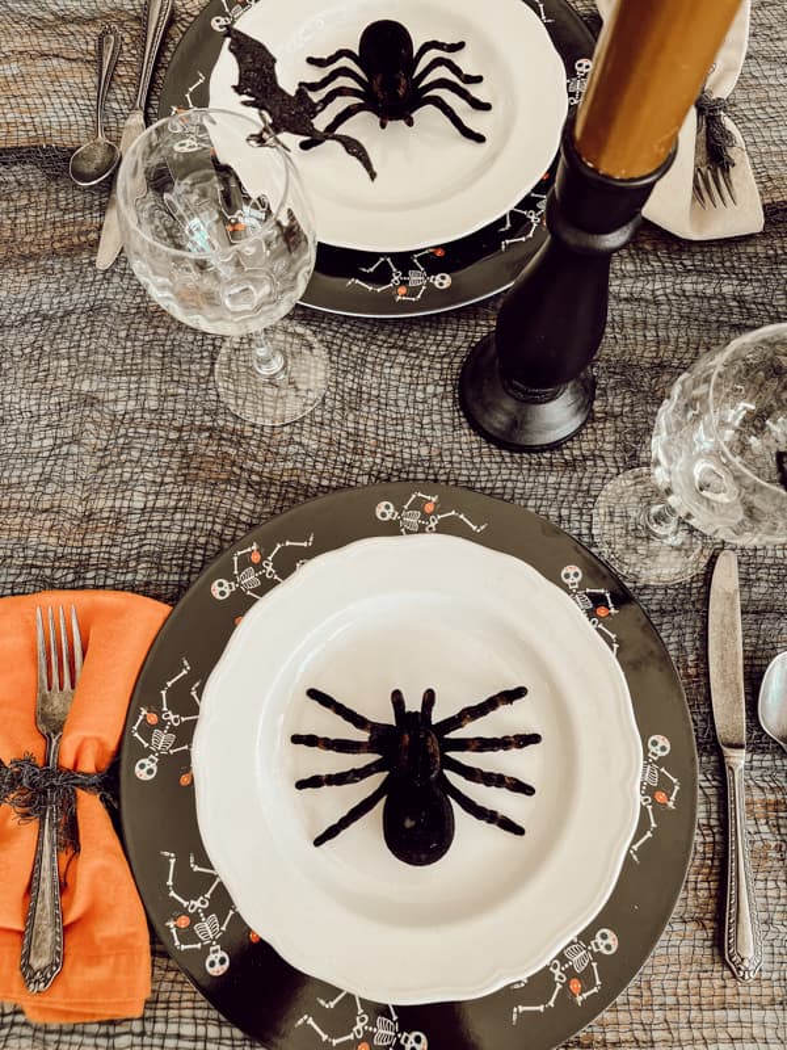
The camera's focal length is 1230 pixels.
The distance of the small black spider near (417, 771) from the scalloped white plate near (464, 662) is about 7.6 centimetres.
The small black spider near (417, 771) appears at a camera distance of 59.4 centimetres.
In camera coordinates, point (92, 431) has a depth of 74.7 centimetres.
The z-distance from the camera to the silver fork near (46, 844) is 62.4 centimetres.
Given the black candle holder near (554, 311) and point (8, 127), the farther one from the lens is point (8, 127).
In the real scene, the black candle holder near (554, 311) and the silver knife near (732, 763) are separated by 25.5 centimetres, point to point.
